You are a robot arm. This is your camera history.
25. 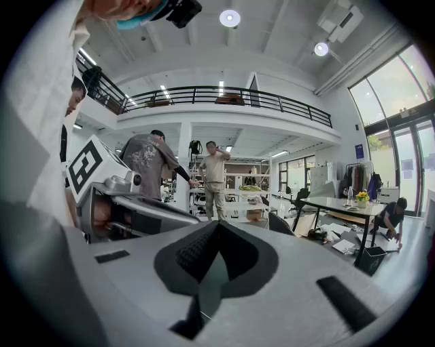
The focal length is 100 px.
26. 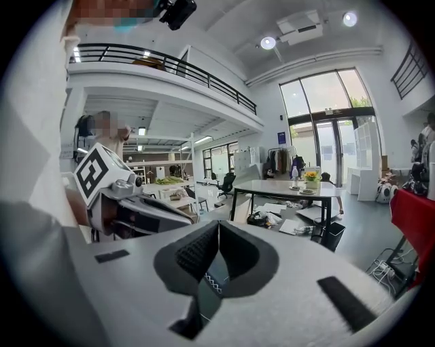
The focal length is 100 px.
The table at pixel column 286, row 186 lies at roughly 108 centimeters from the camera.
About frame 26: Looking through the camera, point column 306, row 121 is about 298 centimeters away.
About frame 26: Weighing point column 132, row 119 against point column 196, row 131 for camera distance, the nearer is point column 132, row 119.
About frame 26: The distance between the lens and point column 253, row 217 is 161 centimeters.
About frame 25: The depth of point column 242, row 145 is 467 centimeters.
